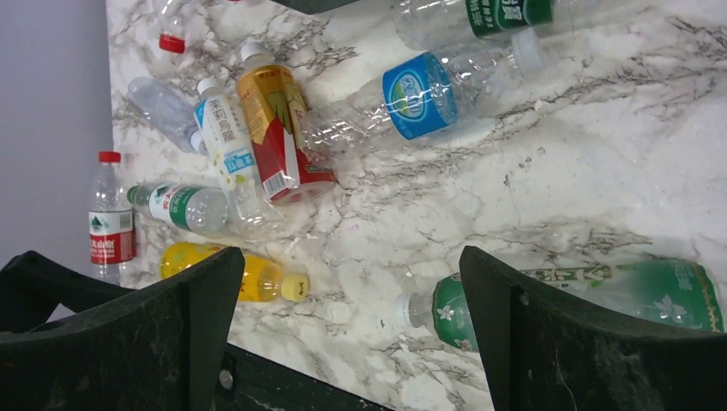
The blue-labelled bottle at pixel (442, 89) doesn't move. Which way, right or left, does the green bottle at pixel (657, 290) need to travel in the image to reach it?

left

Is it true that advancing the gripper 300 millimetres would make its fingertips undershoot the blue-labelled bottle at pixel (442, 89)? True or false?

false

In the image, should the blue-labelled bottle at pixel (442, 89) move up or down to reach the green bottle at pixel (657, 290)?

down

